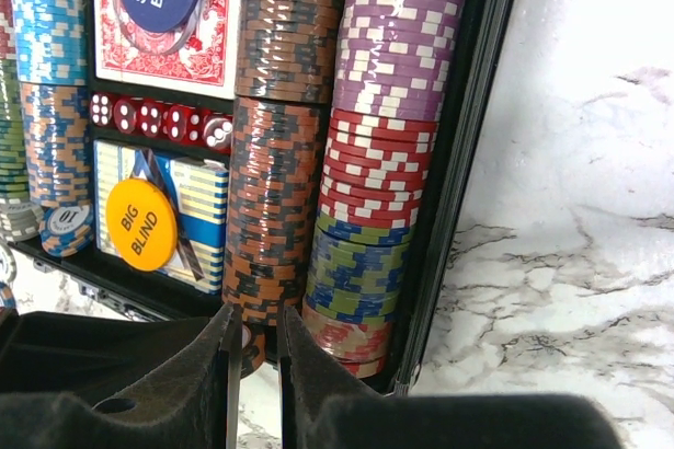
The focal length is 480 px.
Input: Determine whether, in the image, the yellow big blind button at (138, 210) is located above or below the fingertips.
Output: above
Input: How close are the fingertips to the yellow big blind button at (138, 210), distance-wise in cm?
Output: 12
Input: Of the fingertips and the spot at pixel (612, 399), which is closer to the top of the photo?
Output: the fingertips
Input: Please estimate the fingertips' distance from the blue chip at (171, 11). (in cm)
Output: 14
